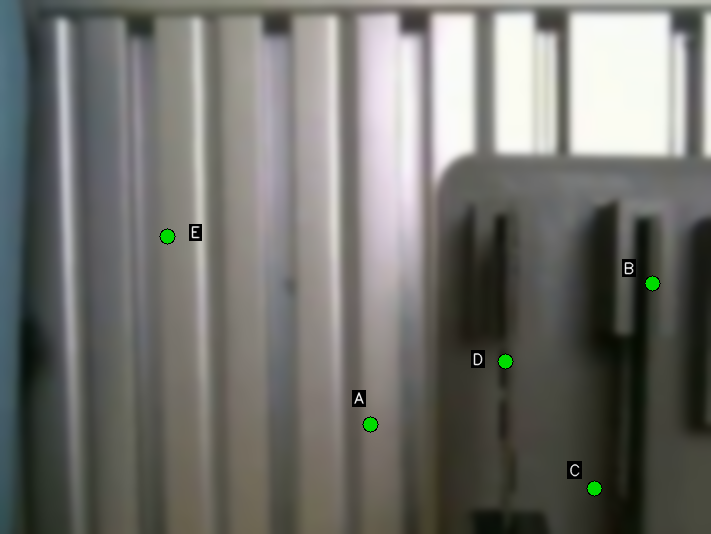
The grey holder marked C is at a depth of 8 inches.
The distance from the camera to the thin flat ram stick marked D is 8 inches.
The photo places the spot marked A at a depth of 9 inches.
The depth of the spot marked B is 7 inches.
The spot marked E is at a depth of 9 inches.
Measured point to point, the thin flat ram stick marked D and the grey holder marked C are 2 inches apart.
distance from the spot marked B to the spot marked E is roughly 5 inches
